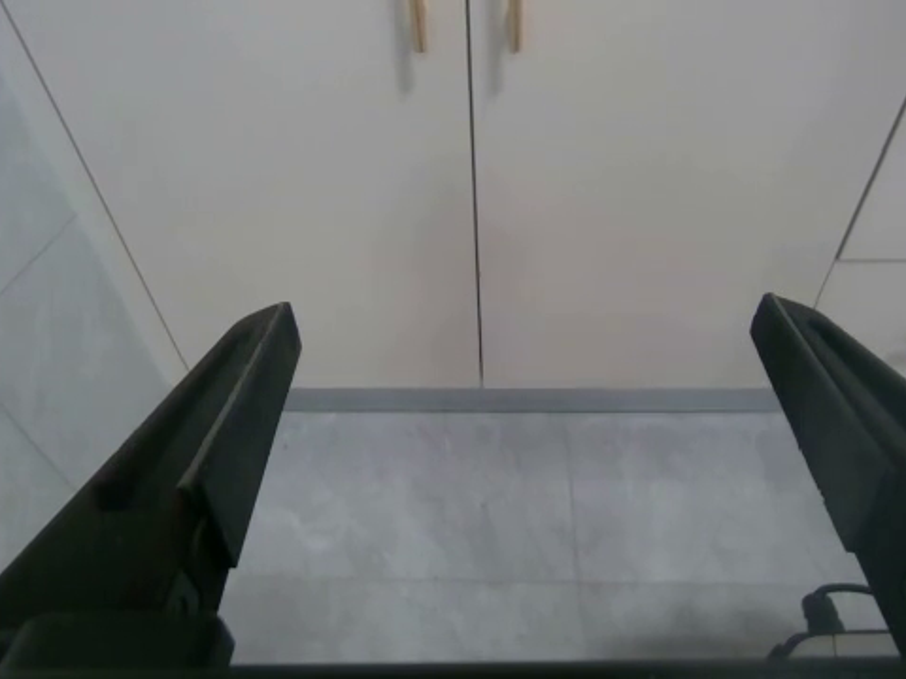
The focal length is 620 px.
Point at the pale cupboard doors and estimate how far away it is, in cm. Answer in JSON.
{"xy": [637, 170], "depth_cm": 63.3}
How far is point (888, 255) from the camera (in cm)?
70.8
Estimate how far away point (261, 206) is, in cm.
66.7
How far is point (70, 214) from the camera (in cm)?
66.4
